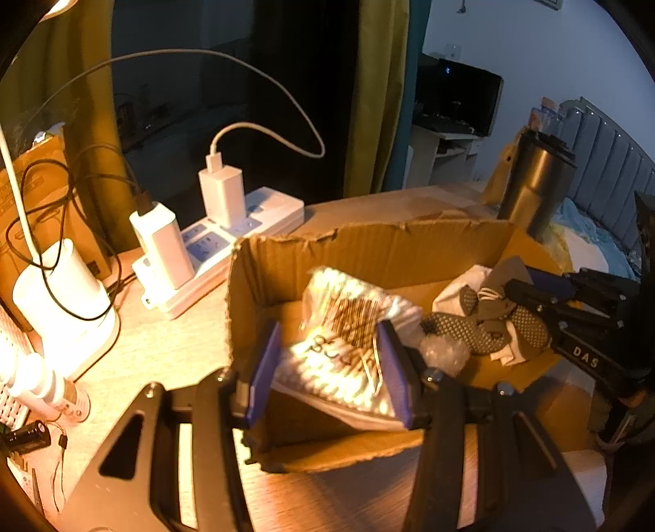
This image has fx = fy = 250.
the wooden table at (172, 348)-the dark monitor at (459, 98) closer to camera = The wooden table
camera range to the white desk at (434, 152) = 92 centimetres
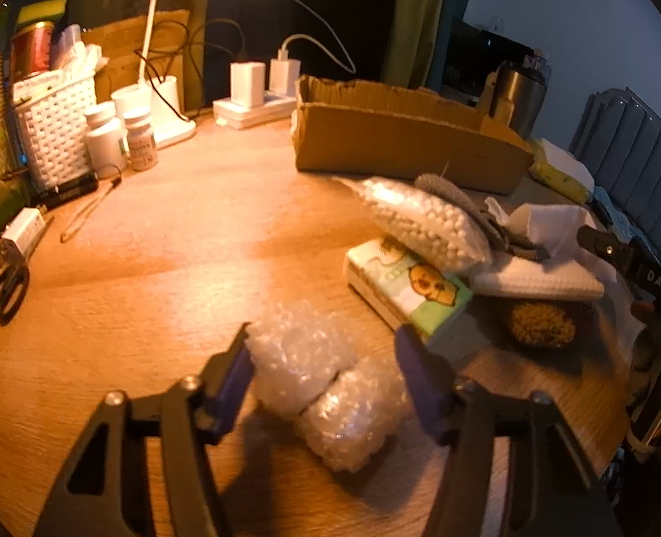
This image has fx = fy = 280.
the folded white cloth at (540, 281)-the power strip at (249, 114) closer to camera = The folded white cloth
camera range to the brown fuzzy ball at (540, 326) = 13 centimetres
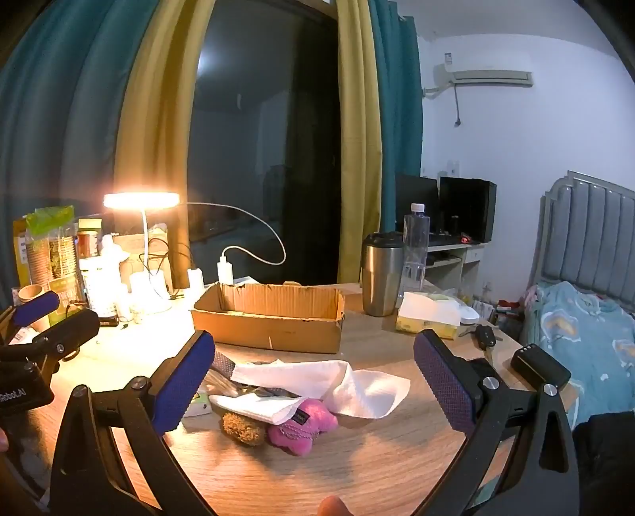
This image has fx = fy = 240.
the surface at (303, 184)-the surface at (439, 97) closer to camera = The surface at (303, 184)
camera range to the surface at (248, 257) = 107 centimetres
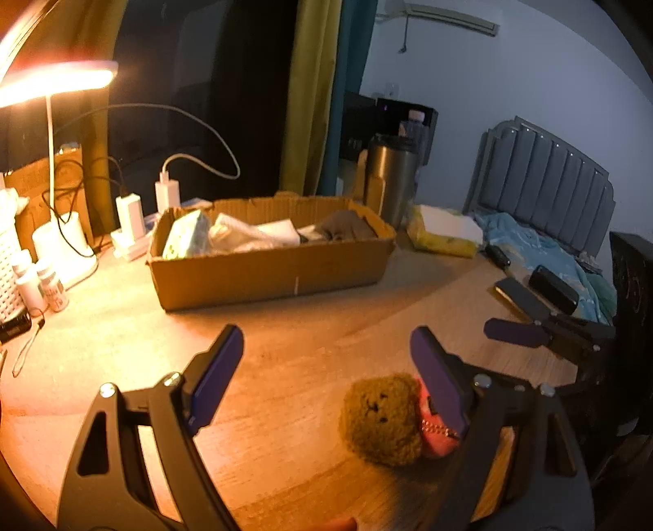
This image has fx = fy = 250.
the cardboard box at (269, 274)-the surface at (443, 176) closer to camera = The cardboard box at (269, 274)
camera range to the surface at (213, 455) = 12 centimetres
